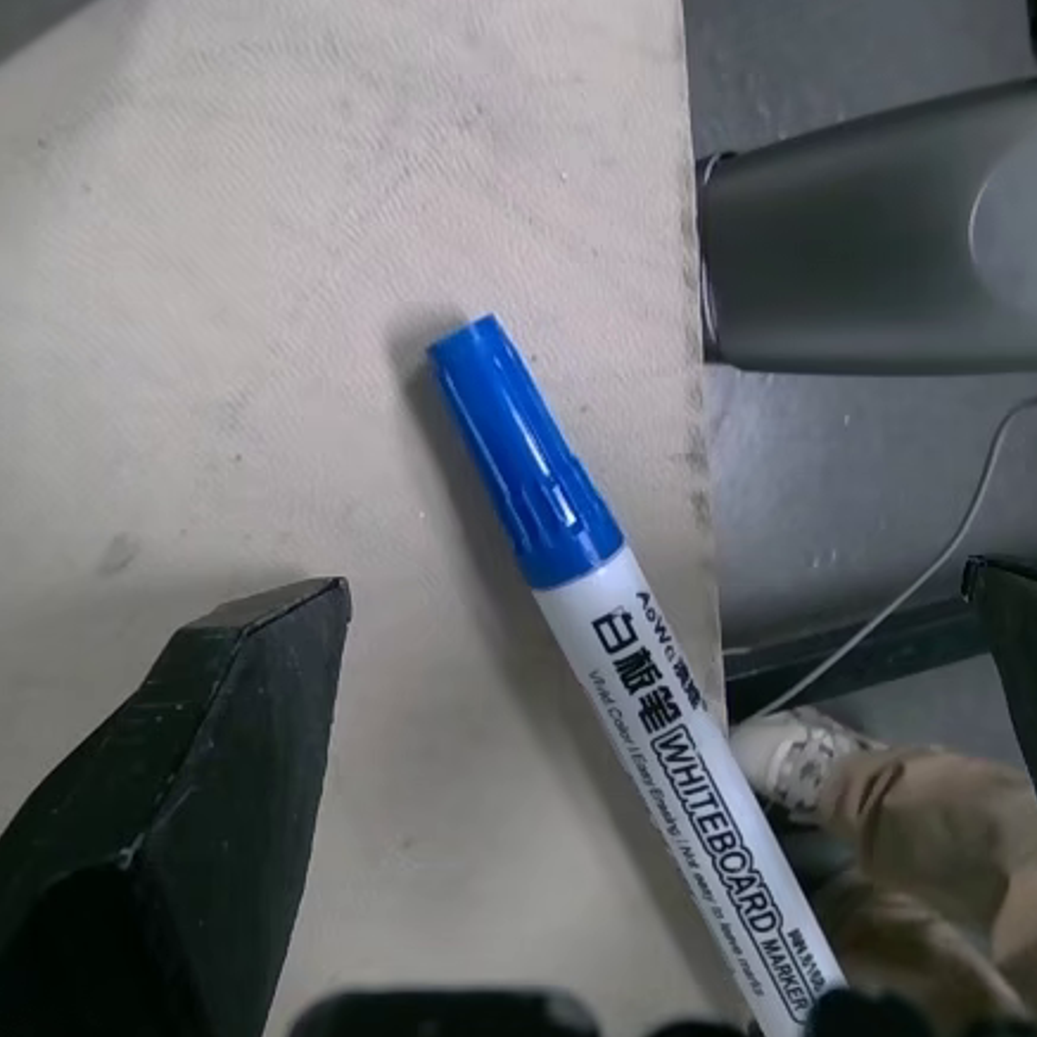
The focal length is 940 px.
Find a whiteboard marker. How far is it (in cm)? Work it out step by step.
Position in the image: (603, 691)
Opposite edges: (597, 709), (685, 663)
Apparent span = √((685 - 597)² + (709 - 663)²) = 99 px
Real span ≈ 1.3 cm
Distance = focal length × real span / apparent span = 940 × 1.3 / 99 = 12.3 cm
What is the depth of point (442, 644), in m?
0.12
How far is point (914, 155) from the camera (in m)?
0.29
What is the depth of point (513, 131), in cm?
11.3
